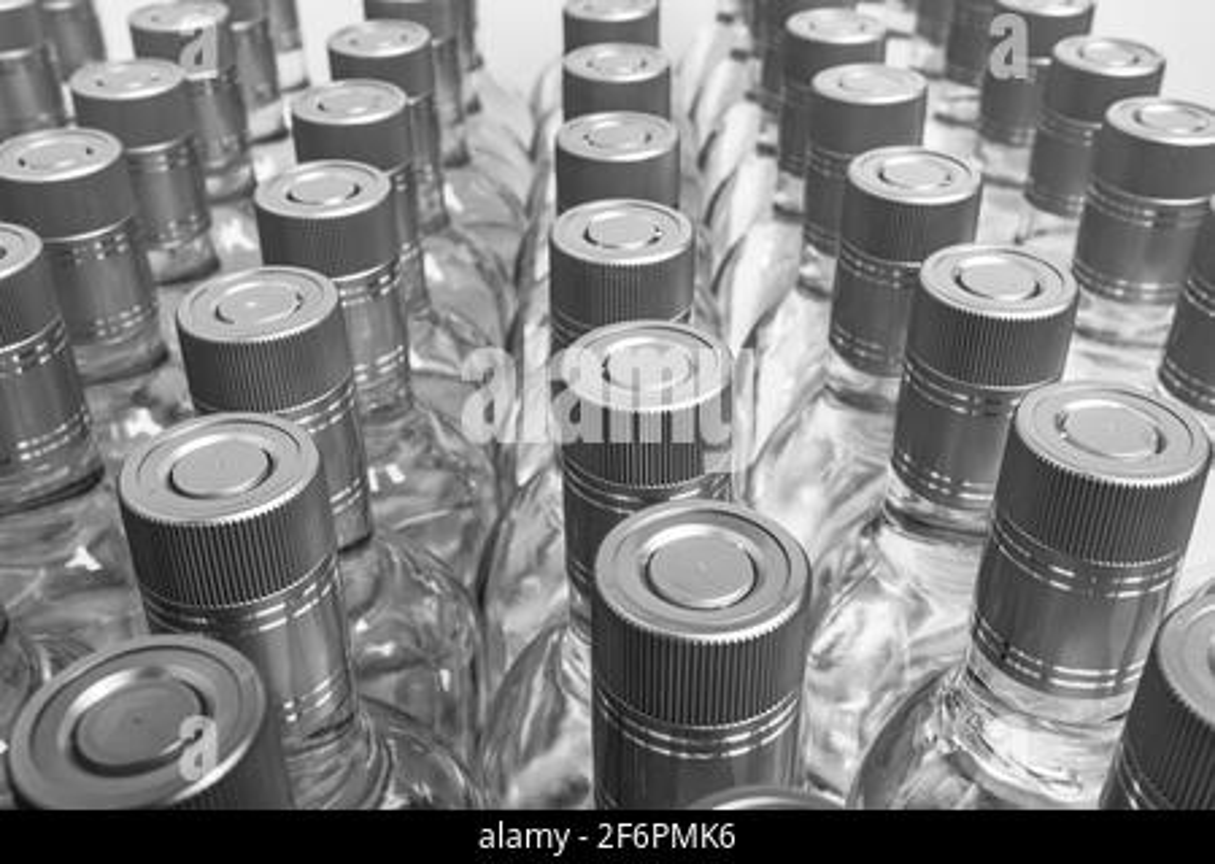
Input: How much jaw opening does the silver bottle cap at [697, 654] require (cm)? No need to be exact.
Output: About 3 centimeters across.
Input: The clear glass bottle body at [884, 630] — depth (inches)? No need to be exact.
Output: Its depth is about 16 inches.
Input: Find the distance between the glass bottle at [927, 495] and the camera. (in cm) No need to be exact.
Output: That's 37 centimeters.
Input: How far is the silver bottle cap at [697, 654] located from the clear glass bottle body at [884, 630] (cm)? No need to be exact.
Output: That's roughly 12 centimeters.
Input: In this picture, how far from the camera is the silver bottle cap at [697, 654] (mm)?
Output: The silver bottle cap at [697, 654] sits about 308 millimeters away.
